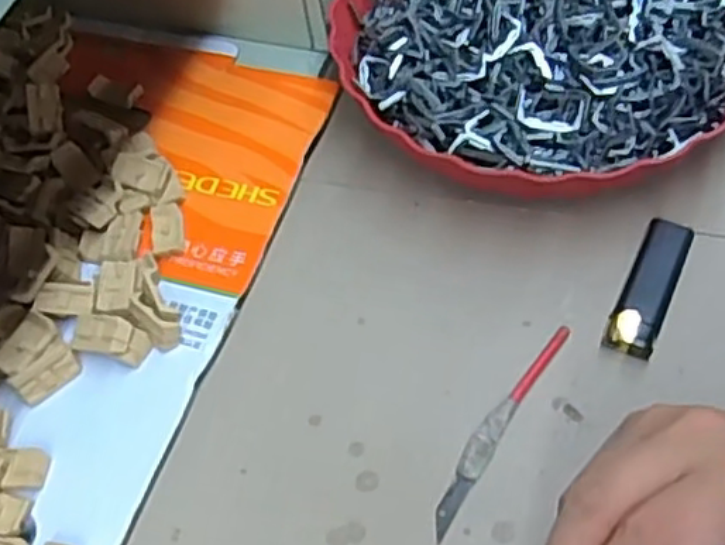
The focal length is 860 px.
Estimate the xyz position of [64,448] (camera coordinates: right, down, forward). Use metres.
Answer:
(-0.140, 0.083, 0.409)

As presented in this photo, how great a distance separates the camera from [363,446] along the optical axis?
1.347 ft

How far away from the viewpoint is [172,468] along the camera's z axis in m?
0.41

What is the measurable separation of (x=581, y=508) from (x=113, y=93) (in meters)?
0.40

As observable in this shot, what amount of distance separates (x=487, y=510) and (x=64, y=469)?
195 millimetres

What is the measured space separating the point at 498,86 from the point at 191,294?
0.21m

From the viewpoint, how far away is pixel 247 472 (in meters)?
0.41

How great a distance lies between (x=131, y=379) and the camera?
0.43m

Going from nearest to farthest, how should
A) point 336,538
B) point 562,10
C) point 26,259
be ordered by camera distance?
point 336,538 → point 26,259 → point 562,10

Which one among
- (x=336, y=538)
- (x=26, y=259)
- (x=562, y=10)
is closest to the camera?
(x=336, y=538)

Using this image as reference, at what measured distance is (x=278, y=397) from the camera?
0.43 meters

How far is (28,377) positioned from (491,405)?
0.736 ft

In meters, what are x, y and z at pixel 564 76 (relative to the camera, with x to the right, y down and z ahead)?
(0.120, -0.116, 0.506)

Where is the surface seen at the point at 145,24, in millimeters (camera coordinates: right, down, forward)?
(-149, -171, 594)

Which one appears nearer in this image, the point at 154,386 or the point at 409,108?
the point at 154,386

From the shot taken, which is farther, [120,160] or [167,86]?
[167,86]

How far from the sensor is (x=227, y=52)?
1.823ft

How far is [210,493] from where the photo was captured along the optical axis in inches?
15.90

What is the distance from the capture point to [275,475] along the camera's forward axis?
1.337 feet

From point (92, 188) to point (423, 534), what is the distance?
26.4cm

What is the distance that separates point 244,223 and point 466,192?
0.414ft

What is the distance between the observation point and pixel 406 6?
1.757ft

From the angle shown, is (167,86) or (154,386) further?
(167,86)
